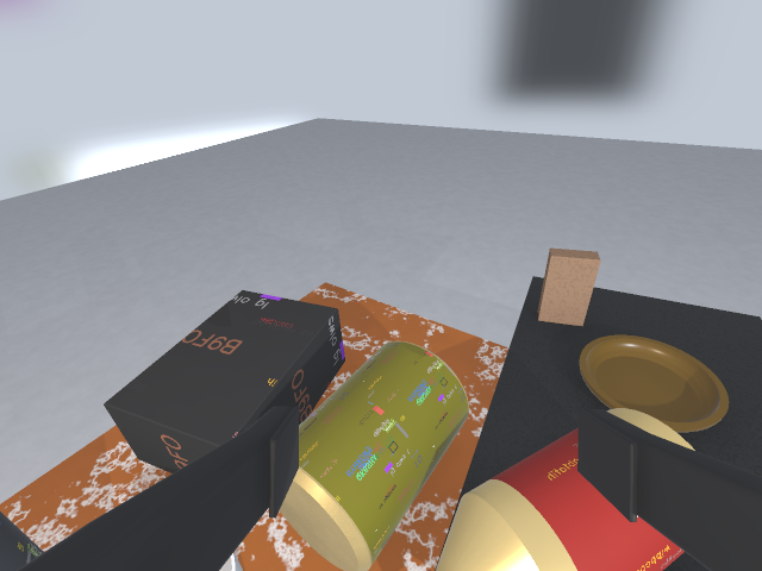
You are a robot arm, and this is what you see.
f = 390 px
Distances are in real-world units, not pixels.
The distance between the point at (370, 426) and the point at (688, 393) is 25.0 cm.
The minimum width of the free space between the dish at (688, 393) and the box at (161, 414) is 18.9 cm.
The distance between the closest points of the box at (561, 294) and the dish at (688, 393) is 3.2 cm.
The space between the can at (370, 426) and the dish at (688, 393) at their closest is 10.3 cm.
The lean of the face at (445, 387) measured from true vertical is 44 degrees.
